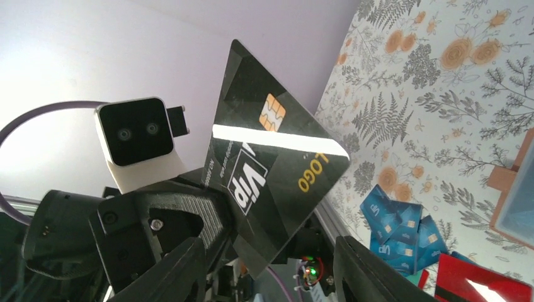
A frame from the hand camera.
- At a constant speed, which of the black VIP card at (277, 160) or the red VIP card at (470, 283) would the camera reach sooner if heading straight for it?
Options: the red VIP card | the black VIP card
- the black VIP card
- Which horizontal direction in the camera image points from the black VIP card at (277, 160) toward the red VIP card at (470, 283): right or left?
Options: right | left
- right
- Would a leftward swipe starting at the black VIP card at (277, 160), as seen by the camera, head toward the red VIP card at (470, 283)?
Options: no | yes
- no
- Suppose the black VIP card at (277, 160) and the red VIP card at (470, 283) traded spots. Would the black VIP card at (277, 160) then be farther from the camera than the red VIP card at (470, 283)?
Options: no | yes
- yes
